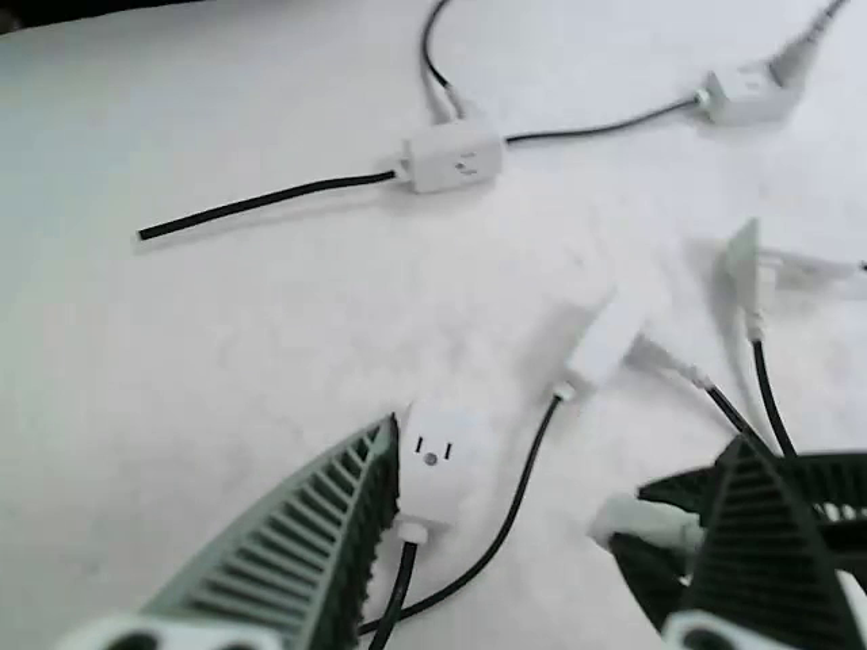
In this image, the depth of the white plug @ <455, 155> is roughly 11.6 in.
The overall length of the white plug @ <455, 155> works out to 1.9 in.
